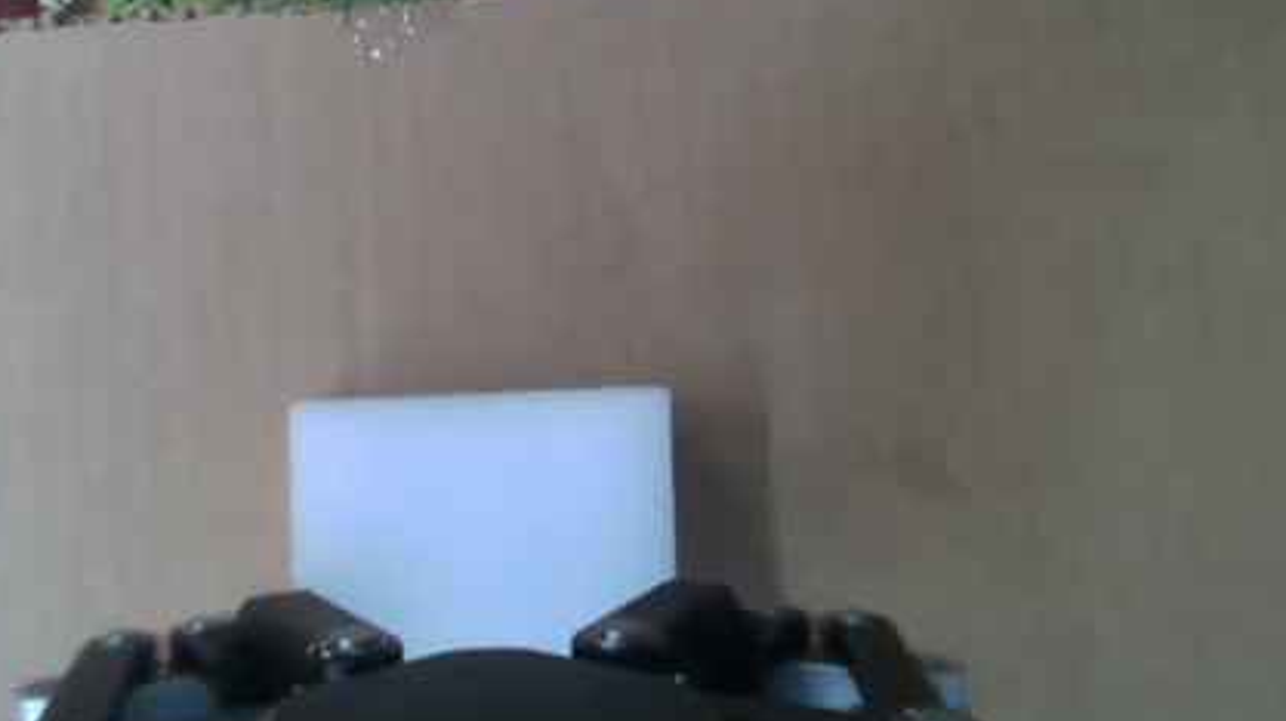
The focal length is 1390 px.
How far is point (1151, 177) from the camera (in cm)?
28.5
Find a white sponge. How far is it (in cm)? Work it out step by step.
Pixel: (485, 500)
Endpoints: (293, 528), (675, 518)
Size in the image = √((675 - 293)² + (528 - 518)²) = 382 px
Actual size ≈ 6.7 cm
Depth = focal length × actual size / size in the image = 1390 × 6.7 / 382 = 24.4 cm
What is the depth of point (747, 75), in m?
0.29
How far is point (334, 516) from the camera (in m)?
0.24
